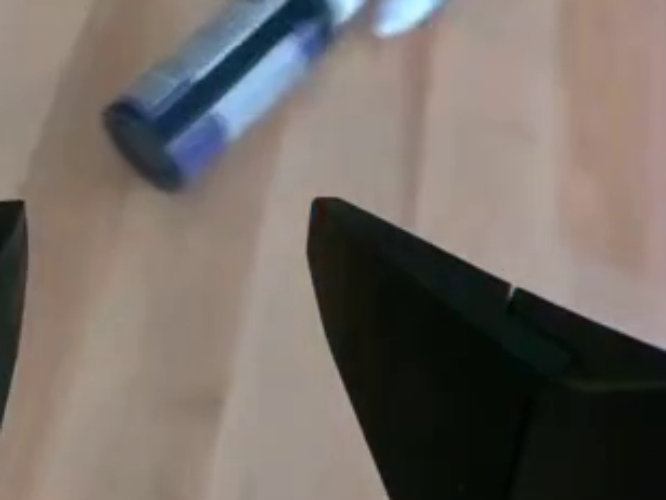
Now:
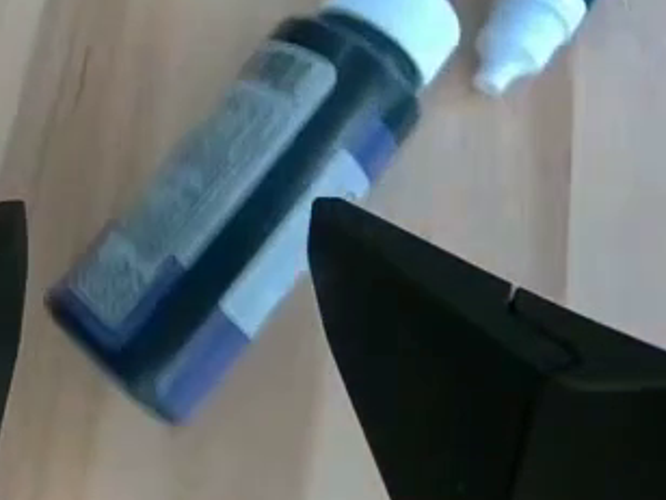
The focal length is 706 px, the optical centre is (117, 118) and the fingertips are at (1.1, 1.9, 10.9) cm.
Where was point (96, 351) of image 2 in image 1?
[140, 125]
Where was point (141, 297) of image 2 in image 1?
[170, 94]
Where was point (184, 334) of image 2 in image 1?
[193, 118]
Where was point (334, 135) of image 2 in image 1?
[290, 28]
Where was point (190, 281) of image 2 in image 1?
[199, 89]
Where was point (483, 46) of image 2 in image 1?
[378, 10]
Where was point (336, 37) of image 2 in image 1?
out of view
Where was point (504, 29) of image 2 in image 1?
[393, 0]
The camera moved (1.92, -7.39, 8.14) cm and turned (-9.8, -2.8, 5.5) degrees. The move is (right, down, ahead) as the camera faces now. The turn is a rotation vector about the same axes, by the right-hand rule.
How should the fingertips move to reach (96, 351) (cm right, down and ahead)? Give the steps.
Same point in image 1: (140, 125)
Lens distortion: small
With the camera's turn undone = (140, 125) rotated by (9.8, 2.8, -5.5) degrees = (170, -1)
Parallax in y = -1 - 351 = -352 px
Pixels from centre = -1 - 118 = -119 px
Depth = (focal length * move down - pixels from centre * move ahead) / parallax = (706 * (-7.39) - (-119) * 8.14) / (-352) = (-5217.34 - (-968.66)) / (-352) = -4248.68 / (-352) = 12.1 cm
Right of the camera = (x - centre x) * depth / focal length = (96 - 117) * 12.1 / 706 = -0.4 cm
Down from the camera = (y - centre y) * depth / focal length = (351 - 118) * 12.1 / 706 = 4.0 cm
Offset = (right, down, depth) - fingertips = (-0.4, 4.0, 12.1) - (1.1, 1.9, 10.9) = (-1.5, 2.1, 1.2) cm
Would the fingertips close on that exact spot? no
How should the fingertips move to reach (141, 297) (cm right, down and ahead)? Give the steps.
Same point in image 1: (170, 94)
Lens distortion: small
With the camera's turn undone = (170, 94) rotated by (9.8, 2.8, -5.5) degrees = (198, -36)
Parallax in y = -36 - 297 = -333 px
Pixels from centre = -36 - 118 = -154 px
Depth = (focal length * move down - pixels from centre * move ahead) / parallax = (706 * (-7.39) - (-154) * 8.14) / (-333) = (-5217.34 - (-1253.56)) / (-333) = -3963.78 / (-333) = 11.9 cm
Right of the camera = (x - centre x) * depth / focal length = (141 - 117) * 11.9 / 706 = 0.4 cm
Down from the camera = (y - centre y) * depth / focal length = (297 - 118) * 11.9 / 706 = 3.0 cm
Offset = (right, down, depth) - fingertips = (0.4, 3.0, 11.9) - (1.1, 1.9, 10.9) = (-0.7, 1.1, 1.0) cm
Would the fingertips close on that exact spot? maybe
